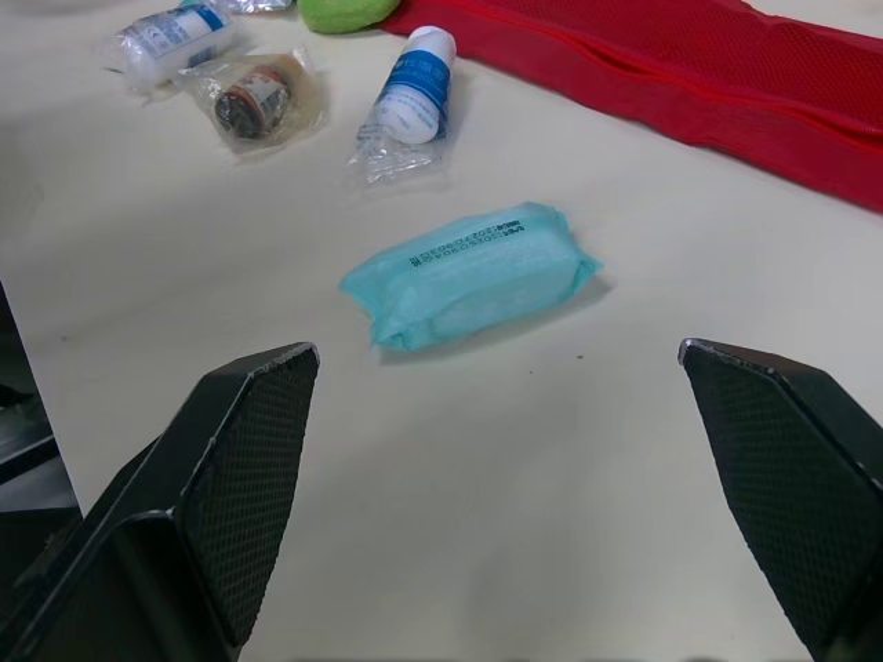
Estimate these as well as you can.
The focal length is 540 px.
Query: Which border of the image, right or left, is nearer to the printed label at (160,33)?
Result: left
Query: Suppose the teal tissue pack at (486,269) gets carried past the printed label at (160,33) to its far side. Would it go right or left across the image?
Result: left
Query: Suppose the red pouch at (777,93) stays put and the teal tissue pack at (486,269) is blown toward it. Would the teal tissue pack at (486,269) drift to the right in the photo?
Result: yes
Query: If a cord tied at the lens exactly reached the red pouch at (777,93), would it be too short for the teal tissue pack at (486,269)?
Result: no
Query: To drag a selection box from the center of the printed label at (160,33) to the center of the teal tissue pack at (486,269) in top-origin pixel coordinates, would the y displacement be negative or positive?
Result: positive
